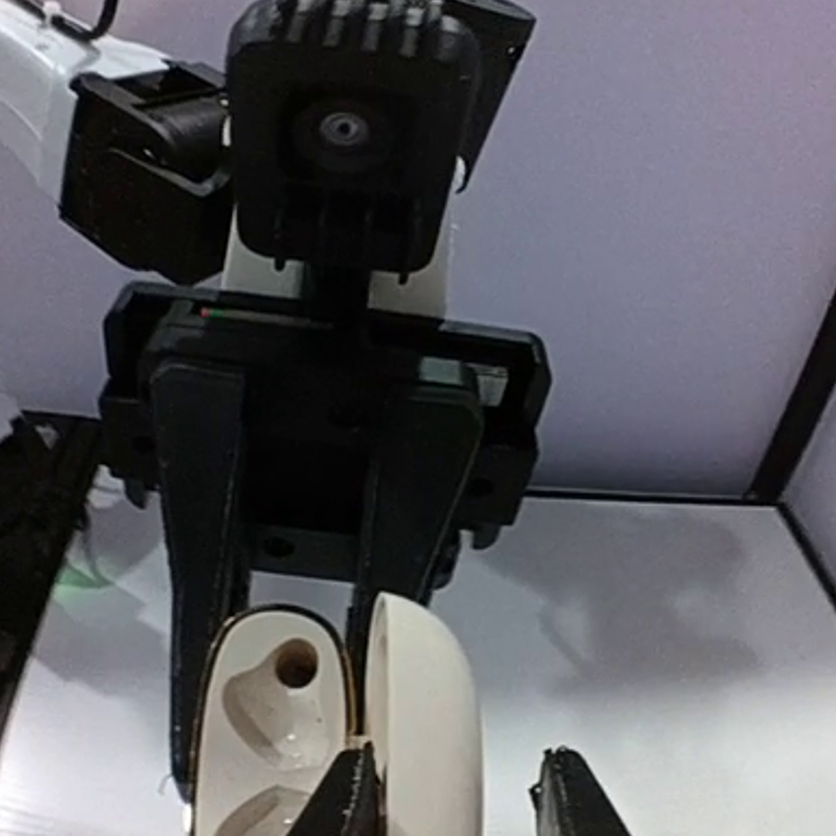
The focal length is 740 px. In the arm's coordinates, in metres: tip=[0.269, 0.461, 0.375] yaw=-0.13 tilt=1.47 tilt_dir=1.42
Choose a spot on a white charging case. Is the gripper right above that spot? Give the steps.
White charging case: at (274, 708)
Where the gripper would land: (463, 782)
Gap right in the image ≈ -0.027 m
Gap up in the image ≈ 0.010 m
Image right, in the arm's axes = (cos(yaw), sin(yaw)) = (cos(-0.13), sin(-0.13)) = (0.992, -0.130)
Image up, in the arm's axes = (-sin(yaw), cos(yaw)) = (0.130, 0.992)
Move = gap right · image right + gap up · image up = -0.027 · (0.992, -0.130) + 0.010 · (0.130, 0.992) = (-0.025, 0.013) m
New position = tip + move = (0.269, 0.461) + (-0.025, 0.013) = (0.244, 0.474) m
Length of the move = √((-0.025)² + 0.013²) = 0.028 m
Lined up (within 0.02 m)? 0.028 ≥ 0.02, so no
